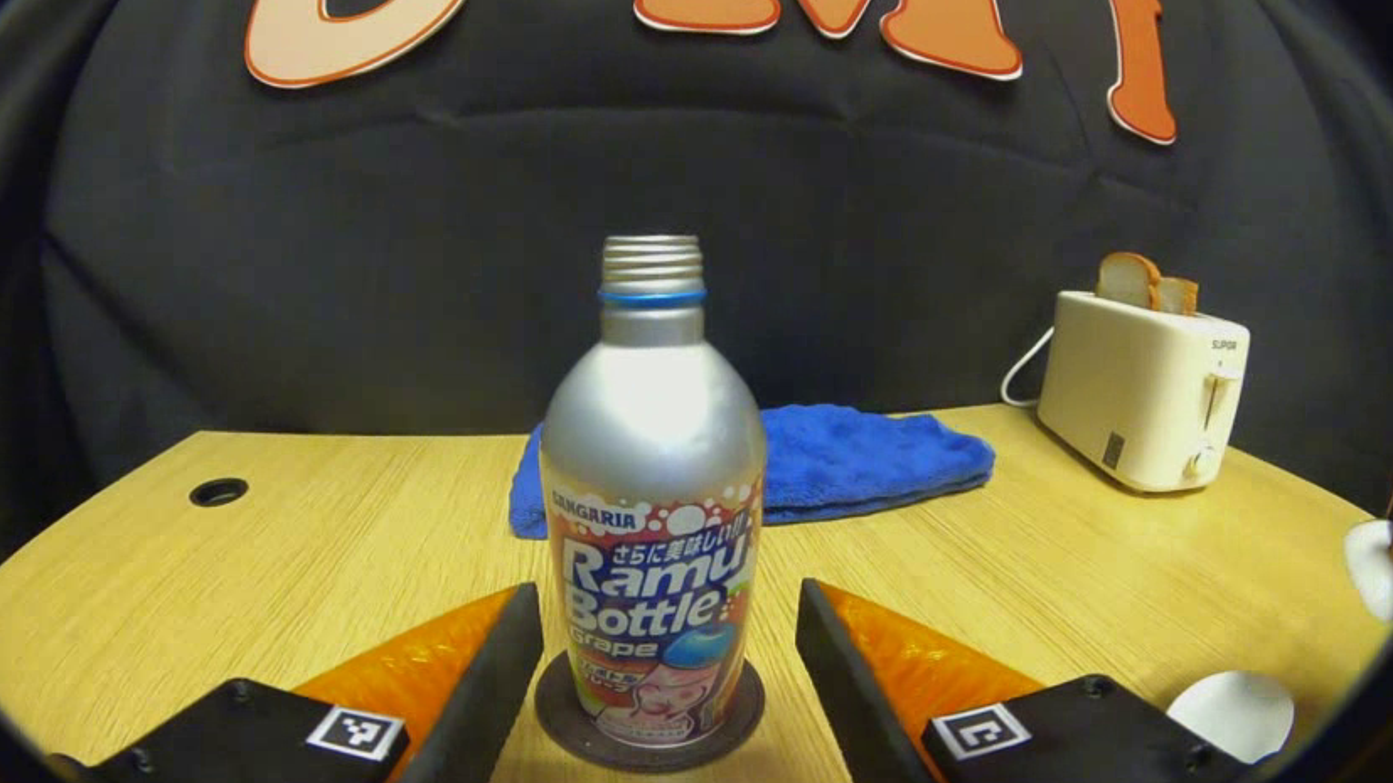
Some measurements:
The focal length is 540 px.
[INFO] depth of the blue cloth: 14 inches
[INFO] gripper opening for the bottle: 2 inches
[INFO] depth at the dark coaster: 5 inches
